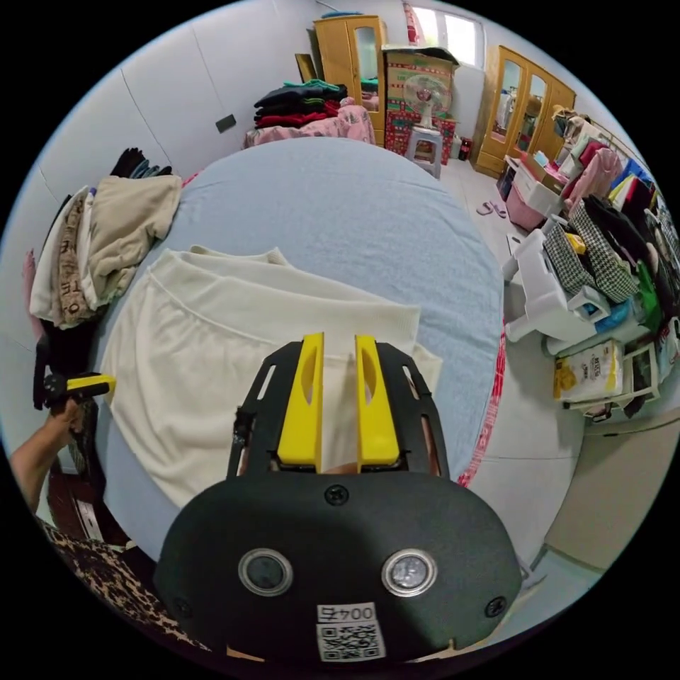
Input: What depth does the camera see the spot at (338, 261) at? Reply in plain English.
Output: About 25.5 centimeters.
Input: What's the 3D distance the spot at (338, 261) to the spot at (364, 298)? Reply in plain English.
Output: About 7.4 centimeters, straight-line.
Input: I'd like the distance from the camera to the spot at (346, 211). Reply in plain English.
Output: That's 28.7 centimeters.
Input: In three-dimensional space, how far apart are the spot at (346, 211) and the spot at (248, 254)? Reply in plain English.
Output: Straight line: 17.7 centimeters.
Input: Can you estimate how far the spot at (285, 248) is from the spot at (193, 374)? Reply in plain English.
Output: Best guess: 22.5 centimeters.
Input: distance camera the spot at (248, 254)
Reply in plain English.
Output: The spot at (248, 254) sits about 28.1 centimeters away.
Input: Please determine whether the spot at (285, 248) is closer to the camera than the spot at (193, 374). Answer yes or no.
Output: no
